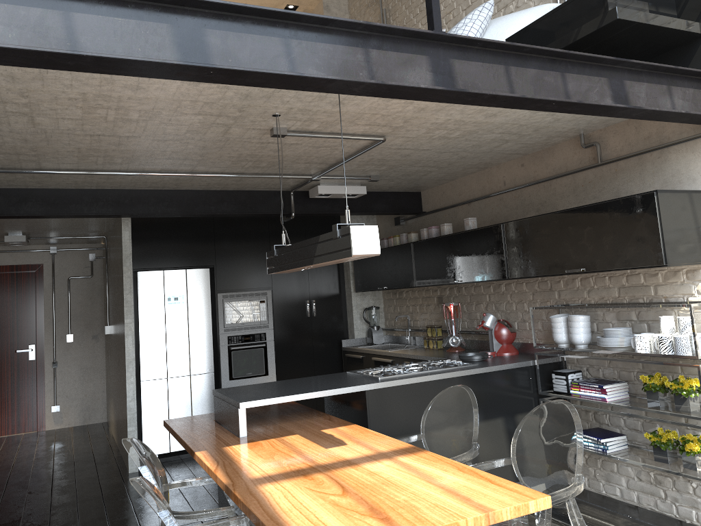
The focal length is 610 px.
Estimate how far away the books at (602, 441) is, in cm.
395.5
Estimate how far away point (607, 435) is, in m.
3.948
